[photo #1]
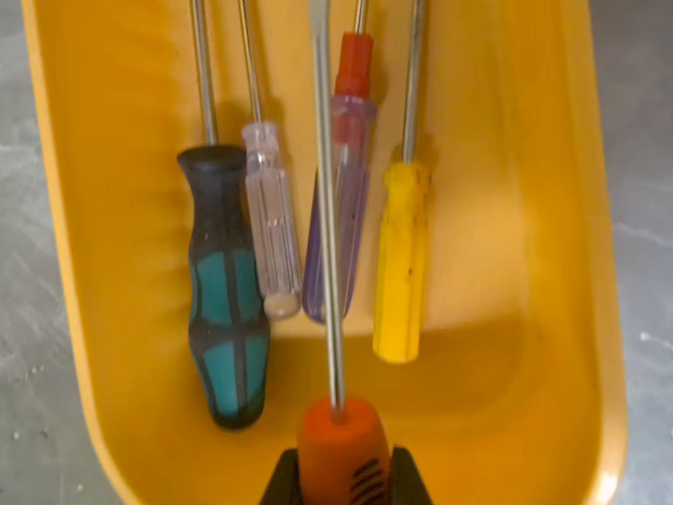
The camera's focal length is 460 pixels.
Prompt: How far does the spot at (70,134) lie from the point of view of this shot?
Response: Approximately 16.5 centimeters.

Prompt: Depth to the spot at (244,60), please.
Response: 19.2 centimeters, roughly.

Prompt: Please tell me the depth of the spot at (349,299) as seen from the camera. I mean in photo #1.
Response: Somewhere near 19.8 centimeters.

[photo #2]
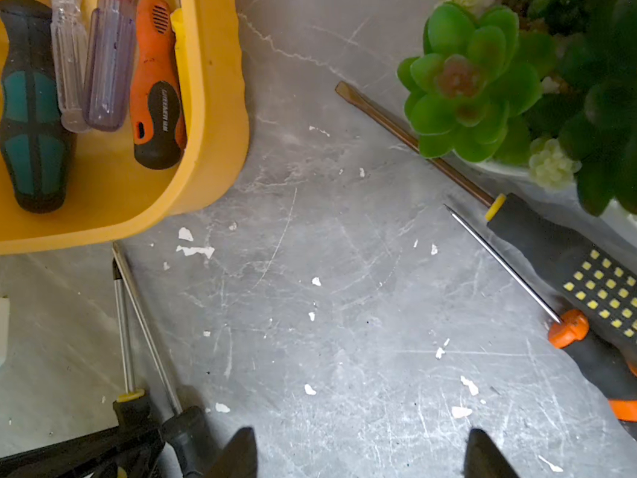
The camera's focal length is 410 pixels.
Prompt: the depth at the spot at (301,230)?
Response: The camera is 22.5 centimeters from the spot at (301,230).

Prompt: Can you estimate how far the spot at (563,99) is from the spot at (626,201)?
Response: Around 3.8 centimeters, point to point.

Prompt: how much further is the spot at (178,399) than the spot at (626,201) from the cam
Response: The gap is 12.9 centimeters.

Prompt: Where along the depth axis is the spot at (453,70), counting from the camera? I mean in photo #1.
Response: About 17.0 centimeters.

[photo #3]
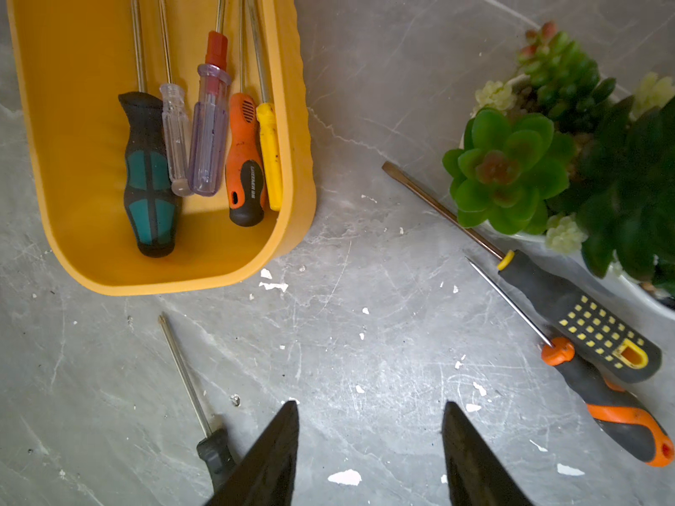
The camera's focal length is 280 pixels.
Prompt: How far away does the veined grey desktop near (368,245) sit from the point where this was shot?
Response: 20.5 centimeters or so.

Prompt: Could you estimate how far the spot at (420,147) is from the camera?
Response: Depth: 19.2 centimeters.

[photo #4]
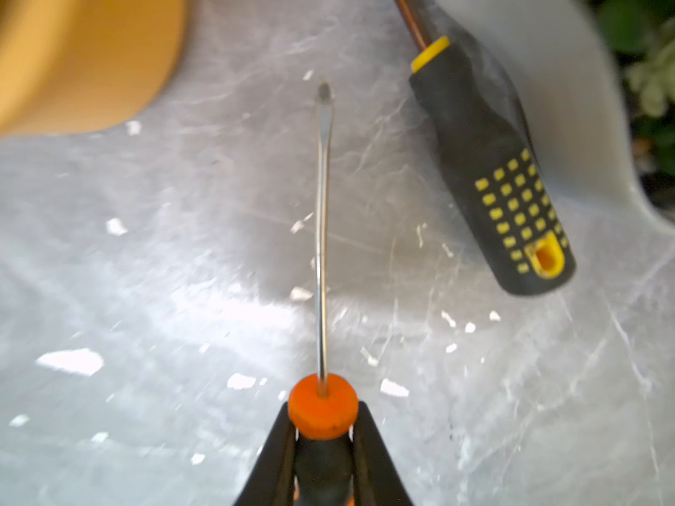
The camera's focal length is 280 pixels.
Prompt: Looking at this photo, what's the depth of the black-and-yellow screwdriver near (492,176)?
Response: Depth: 10.3 centimeters.

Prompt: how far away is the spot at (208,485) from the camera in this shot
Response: Close to 16.1 centimeters.

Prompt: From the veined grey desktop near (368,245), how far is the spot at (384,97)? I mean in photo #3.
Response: Around 9.7 centimeters, point to point.

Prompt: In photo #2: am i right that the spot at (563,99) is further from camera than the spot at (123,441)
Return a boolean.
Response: False

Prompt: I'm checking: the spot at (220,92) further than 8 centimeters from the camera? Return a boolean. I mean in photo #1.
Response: True

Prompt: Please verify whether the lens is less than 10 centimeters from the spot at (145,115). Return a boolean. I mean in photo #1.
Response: False

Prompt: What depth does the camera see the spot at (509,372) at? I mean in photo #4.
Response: About 16.5 centimeters.

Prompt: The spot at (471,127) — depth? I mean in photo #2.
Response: The camera is 13.9 centimeters from the spot at (471,127).

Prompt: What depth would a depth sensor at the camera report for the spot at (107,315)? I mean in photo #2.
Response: Around 26.1 centimeters.

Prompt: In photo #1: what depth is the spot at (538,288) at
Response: Around 17.3 centimeters.

